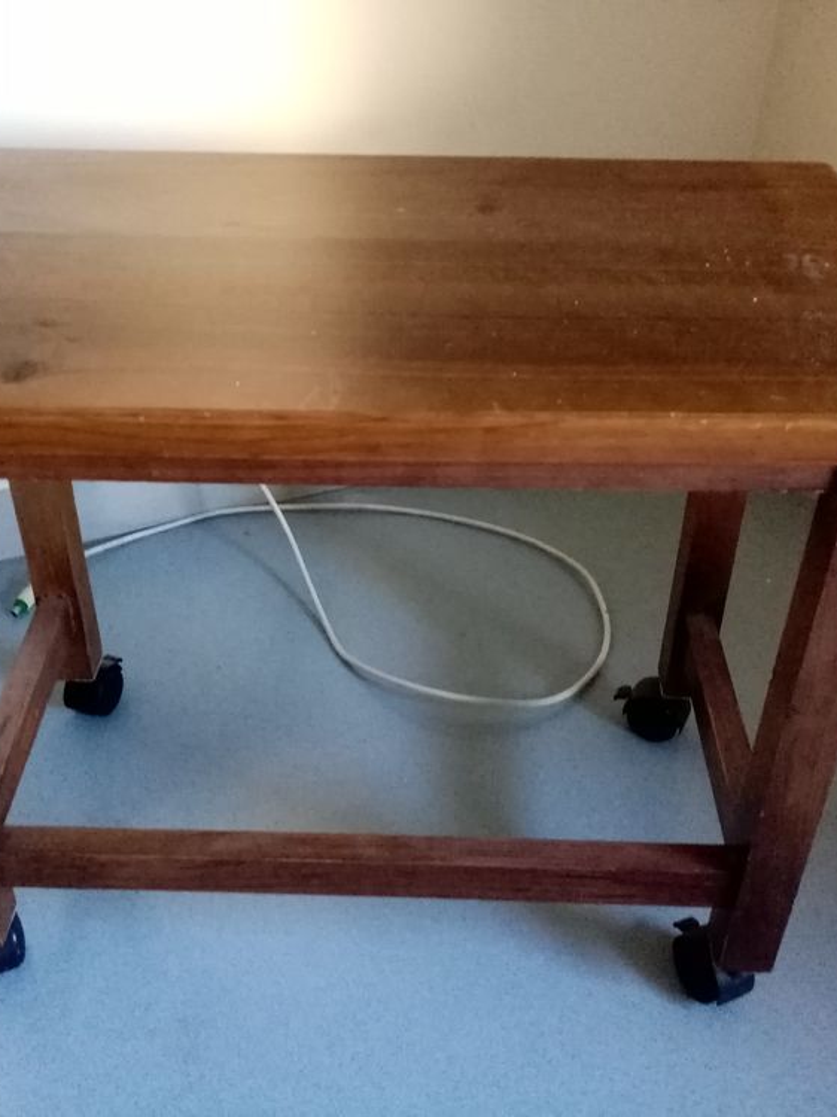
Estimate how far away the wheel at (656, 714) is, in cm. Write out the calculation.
Endpoints: (614, 699), (689, 699)
True size ≈ 7.6 cm
Apparent size = 689 - 614 = 75 px
Focal length ≈ 1120 px
Depth = focal length · true size / apparent size = 1120 · 7.6 / 75 = 113.5 cm
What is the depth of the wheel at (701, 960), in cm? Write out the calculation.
Endpoints: (673, 922), (745, 996)
True size ≈ 8.4 cm
Apparent size = √((745 - 673)² + (996 - 922)²) = 103 px
Depth = focal length · true size / apparent size = 1120 · 8.4 / 103 = 91.3 cm
